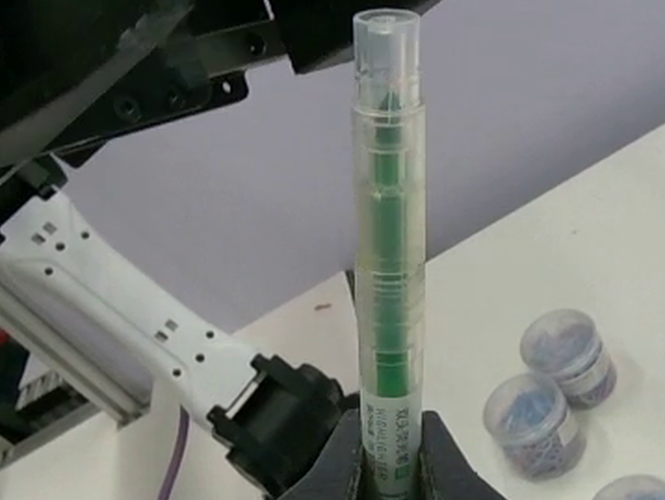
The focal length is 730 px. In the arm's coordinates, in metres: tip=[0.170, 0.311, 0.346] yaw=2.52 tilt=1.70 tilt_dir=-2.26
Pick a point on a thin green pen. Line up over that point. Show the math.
Thin green pen: pixel (391, 112)
Going straight down, the gripper lands: below the image
Error right in the image ≈ 0.036 m
Error up in the image ≈ -0.021 m (measured in the arm's xy plane; from this camera angle, the point appears above the landing spot)
Image right, in the arm's axes = (cos(yaw), sin(yaw)) = (cos(2.52), sin(2.52)) = (-0.813, 0.582)
Image up, in the arm's axes = (-sin(yaw), cos(yaw)) = (-0.582, -0.813)
Move = error right × image right + error up × image up = 0.036 × (-0.813, 0.582) + (-0.021) × (-0.582, -0.813) = (-0.017, 0.038) m
Goal = tip + move = (0.170, 0.311) + (-0.017, 0.038) = (0.153, 0.349) m
Distance to move = √((-0.017)² + 0.038²) = 0.042 m
Lined up to begin with (within 0.02 m)? 0.042 ≥ 0.02, so no
